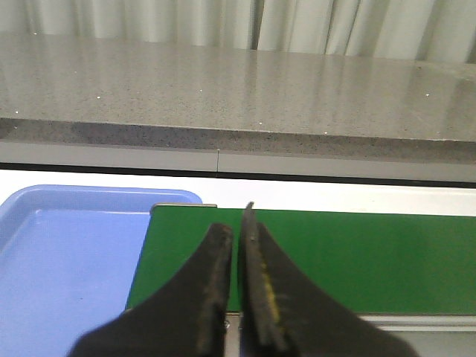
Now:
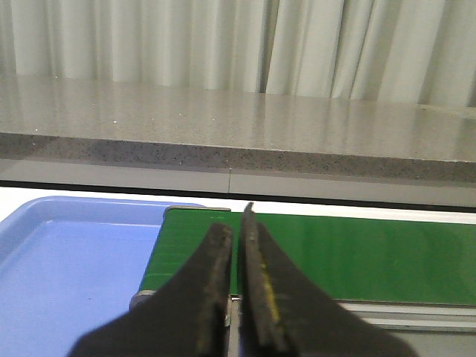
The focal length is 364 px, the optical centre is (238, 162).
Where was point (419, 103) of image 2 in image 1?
[417, 58]
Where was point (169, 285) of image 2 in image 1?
on the gripper
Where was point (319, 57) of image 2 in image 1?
[314, 12]
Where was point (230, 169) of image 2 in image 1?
[218, 150]
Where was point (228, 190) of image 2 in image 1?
[216, 168]
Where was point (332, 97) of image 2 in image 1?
[327, 54]
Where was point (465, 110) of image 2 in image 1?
[462, 68]
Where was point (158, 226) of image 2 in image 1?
[147, 217]
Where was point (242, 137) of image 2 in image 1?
[230, 114]
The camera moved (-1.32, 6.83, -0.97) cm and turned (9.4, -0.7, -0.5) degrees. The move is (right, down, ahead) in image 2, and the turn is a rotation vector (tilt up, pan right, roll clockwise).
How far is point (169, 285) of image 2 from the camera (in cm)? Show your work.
Match in image 1: it moves with the camera, so can't triangulate
Estimated depth: about 7.8 cm
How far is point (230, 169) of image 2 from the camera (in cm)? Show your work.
Match in image 1: (218, 150)
Lens distortion: small
Corrected for the turn = (218, 150) rotated by (-9.4, 0.7, 0.5) degrees = (222, 210)
Parallax in y = 210 - 169 = 41 px
Pixels from centre = 210 - 162 = 48 px
Depth = (focal length * move down - pixels from centre * move ahead) / parallax = (364 * 6.83 - 48 * (-0.97)) / 41 = (2486.12 - (-46.56)) / 41 = 2532.68 / 41 = 61.8 cm
